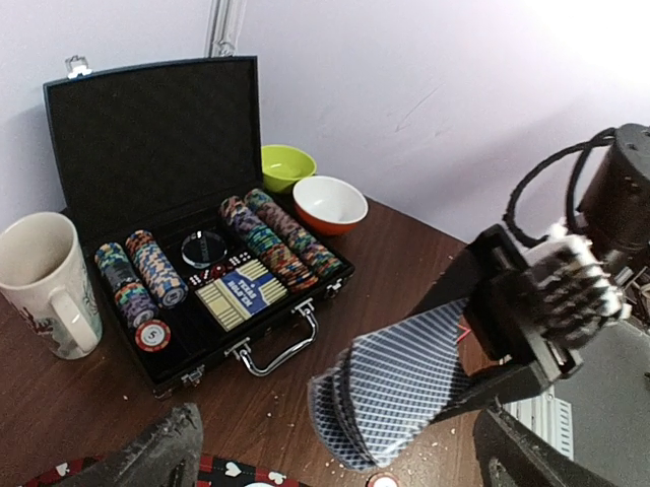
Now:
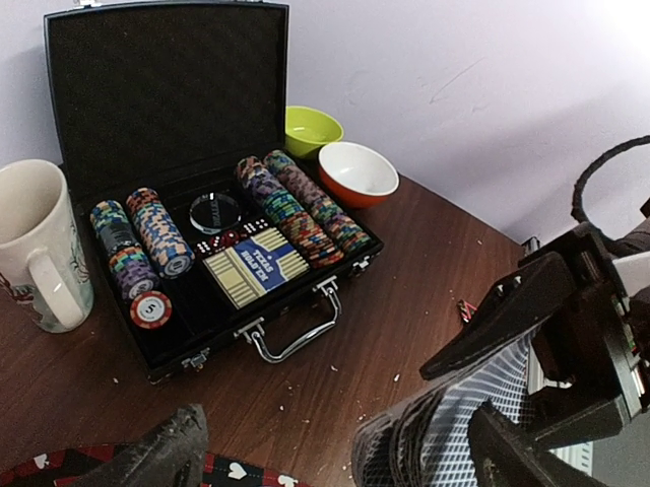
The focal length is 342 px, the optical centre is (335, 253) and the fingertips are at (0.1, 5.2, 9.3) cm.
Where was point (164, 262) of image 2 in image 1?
[161, 294]
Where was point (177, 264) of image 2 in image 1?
[173, 295]
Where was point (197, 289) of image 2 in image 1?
[191, 316]
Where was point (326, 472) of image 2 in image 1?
[311, 468]
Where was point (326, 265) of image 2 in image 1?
[302, 289]
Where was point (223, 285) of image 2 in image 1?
[214, 312]
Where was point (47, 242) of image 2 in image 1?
[64, 282]
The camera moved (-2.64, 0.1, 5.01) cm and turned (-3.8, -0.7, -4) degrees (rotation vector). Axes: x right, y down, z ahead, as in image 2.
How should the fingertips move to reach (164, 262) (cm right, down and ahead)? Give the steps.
In image 1: (161, 294)
Lens distortion: too large to triangulate
Depth by eye: about 29.1 cm
Right of the camera: about -15.9 cm
Down from the camera: about 0.8 cm
From the fingertips = (right, down, depth) - fingertips = (-15.9, 0.8, 29.1) - (0.1, 5.2, 9.3) = (-16.0, -4.4, 19.8) cm
Would the fingertips close on that exact spot? no
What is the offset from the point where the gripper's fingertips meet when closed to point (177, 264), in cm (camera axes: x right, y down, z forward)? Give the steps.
In image 1: (173, 295)
Lens distortion: too large to triangulate
Depth by eye: about 30.5 cm
Right of the camera: about -15.2 cm
Down from the camera: about 1.0 cm
From the fingertips = (right, down, depth) - fingertips = (-15.2, 1.0, 30.5) - (0.1, 5.2, 9.3) = (-15.3, -4.2, 21.2) cm
Would the fingertips close on that exact spot? no
